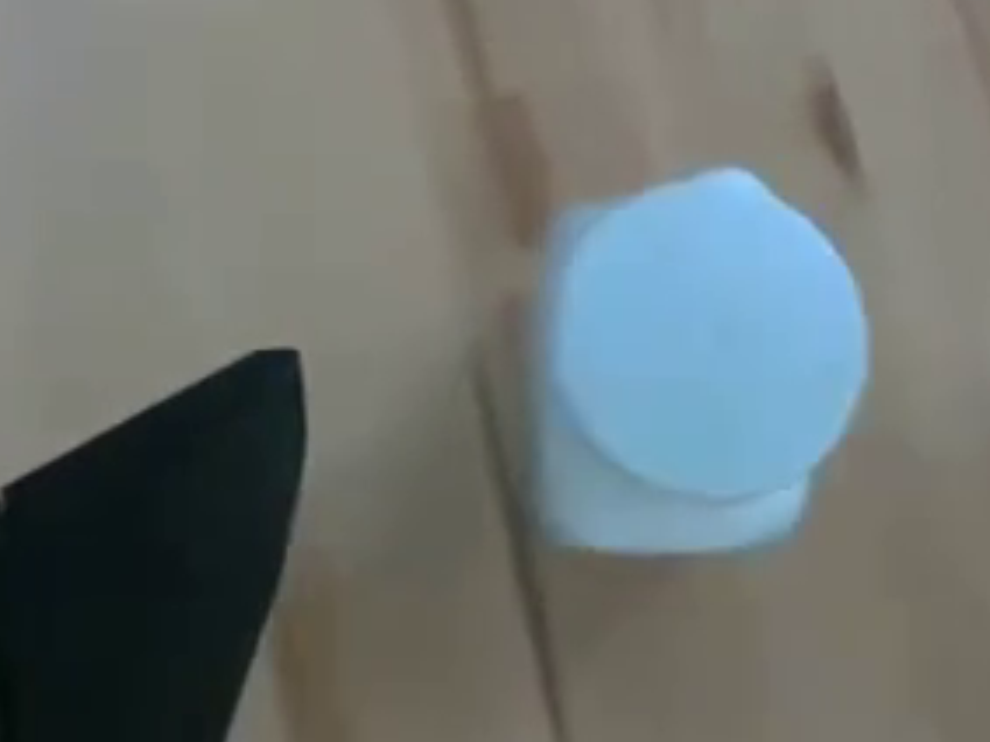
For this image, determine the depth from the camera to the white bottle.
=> Close to 13.3 centimetres.
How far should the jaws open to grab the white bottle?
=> Best guess: 3.9 centimetres.
